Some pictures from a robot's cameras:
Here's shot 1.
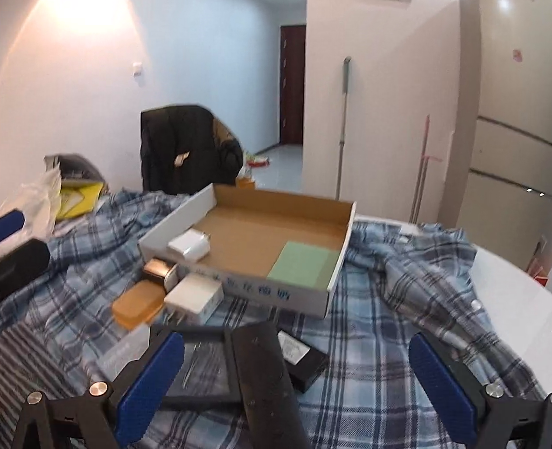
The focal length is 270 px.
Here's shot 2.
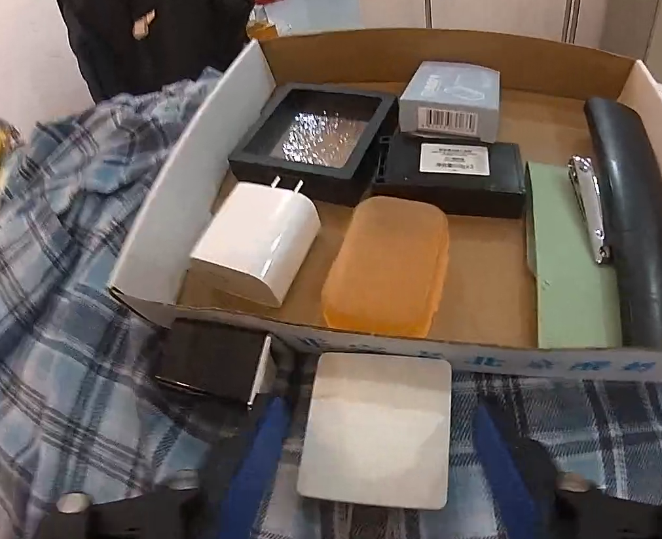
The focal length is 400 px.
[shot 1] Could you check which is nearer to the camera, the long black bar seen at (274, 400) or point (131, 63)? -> the long black bar seen at (274, 400)
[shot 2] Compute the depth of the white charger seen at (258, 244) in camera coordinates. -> 15.2 cm
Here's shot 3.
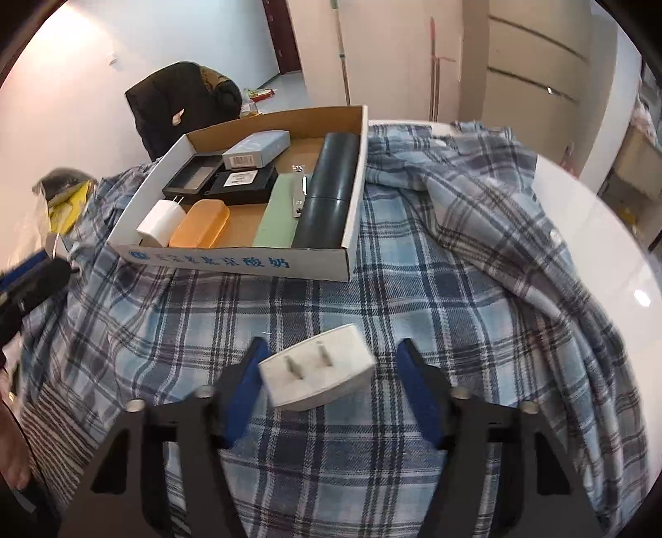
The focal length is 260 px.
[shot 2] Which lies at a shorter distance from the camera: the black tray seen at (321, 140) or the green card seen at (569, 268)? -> the green card
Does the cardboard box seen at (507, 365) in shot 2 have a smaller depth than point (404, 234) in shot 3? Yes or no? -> yes
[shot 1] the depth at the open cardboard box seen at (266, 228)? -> 39.1 cm
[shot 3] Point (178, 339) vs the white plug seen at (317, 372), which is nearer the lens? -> the white plug seen at (317, 372)
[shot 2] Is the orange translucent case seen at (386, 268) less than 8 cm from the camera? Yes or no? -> no
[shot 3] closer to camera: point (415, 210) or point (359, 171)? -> point (359, 171)
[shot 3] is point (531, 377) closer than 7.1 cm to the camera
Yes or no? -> no
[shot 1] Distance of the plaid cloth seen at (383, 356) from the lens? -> 19.6 cm
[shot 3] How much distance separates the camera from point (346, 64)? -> 106.6 cm
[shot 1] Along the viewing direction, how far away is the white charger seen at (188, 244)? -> 31.9 cm
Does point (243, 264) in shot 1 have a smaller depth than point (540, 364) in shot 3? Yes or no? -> no
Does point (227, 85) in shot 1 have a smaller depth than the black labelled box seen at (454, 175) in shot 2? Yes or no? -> no
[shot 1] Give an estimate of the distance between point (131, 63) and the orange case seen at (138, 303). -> 211.2 cm
